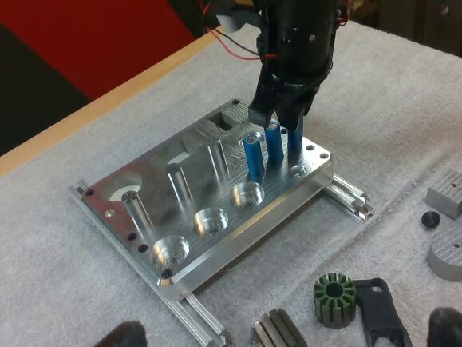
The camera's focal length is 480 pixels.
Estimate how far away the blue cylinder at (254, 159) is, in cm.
53.5
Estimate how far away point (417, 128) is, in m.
0.640
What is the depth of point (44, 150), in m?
0.709
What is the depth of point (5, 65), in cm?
95.7
